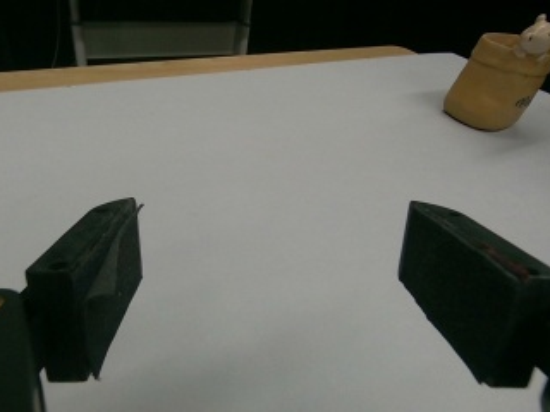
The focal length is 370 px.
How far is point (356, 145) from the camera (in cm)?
33.7
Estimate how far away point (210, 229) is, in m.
0.231
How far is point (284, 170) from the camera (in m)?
0.291
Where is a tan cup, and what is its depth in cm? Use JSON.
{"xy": [501, 79], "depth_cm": 35.8}
